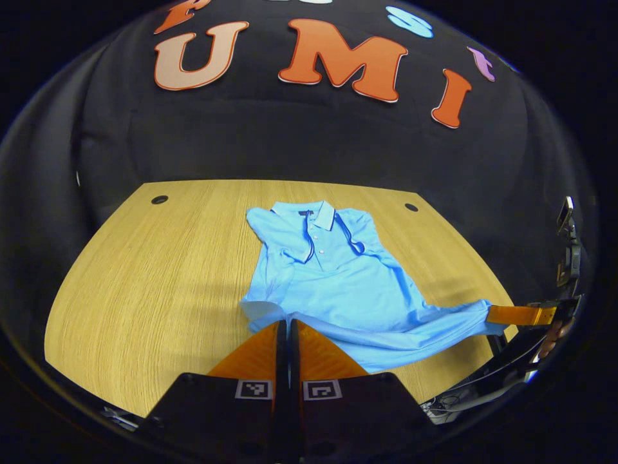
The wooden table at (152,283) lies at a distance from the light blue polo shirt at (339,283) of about 0.34 m.
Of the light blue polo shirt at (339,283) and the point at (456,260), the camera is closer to the light blue polo shirt at (339,283).
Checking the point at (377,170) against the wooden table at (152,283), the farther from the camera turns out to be the point at (377,170).
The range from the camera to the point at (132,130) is 0.41 m.
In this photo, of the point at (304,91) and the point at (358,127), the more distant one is the point at (358,127).
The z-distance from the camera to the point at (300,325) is 0.13 m.
